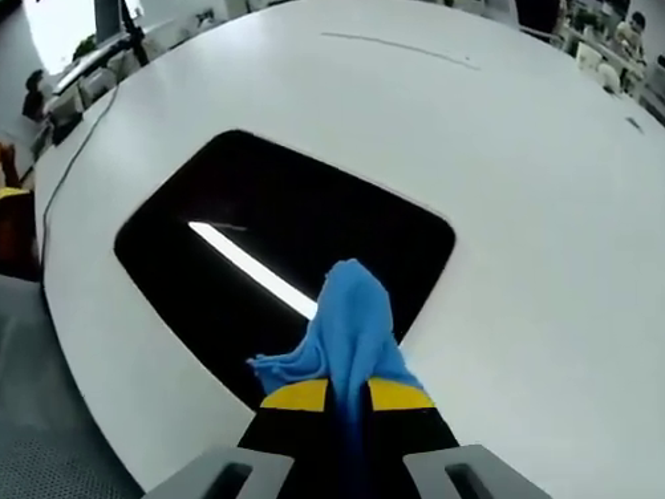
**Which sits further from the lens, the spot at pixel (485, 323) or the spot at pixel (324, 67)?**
the spot at pixel (324, 67)

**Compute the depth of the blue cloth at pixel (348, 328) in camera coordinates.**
approximately 112 mm

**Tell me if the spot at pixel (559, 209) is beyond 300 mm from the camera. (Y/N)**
N

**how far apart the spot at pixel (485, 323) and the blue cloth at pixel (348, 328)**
approximately 81 mm

